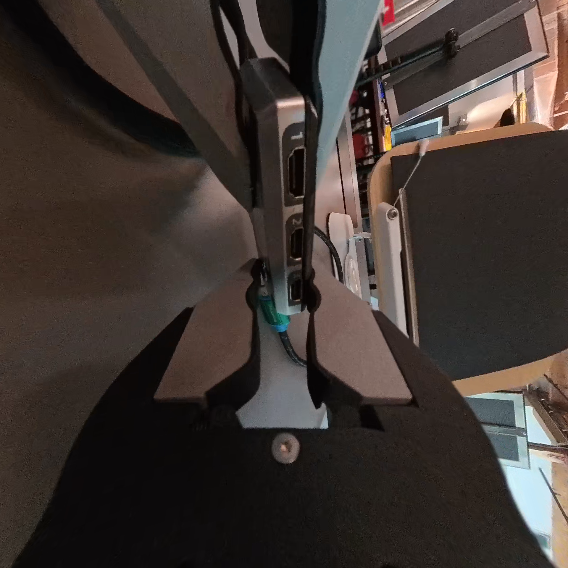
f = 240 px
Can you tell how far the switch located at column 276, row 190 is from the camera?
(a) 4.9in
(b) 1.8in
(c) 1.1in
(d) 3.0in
(d) 3.0in

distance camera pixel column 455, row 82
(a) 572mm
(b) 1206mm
(a) 572mm

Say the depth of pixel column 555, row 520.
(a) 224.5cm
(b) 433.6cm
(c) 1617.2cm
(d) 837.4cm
(b) 433.6cm

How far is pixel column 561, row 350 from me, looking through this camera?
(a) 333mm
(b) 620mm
(a) 333mm

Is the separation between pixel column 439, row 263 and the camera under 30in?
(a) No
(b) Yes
(b) Yes

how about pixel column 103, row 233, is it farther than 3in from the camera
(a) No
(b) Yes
(b) Yes

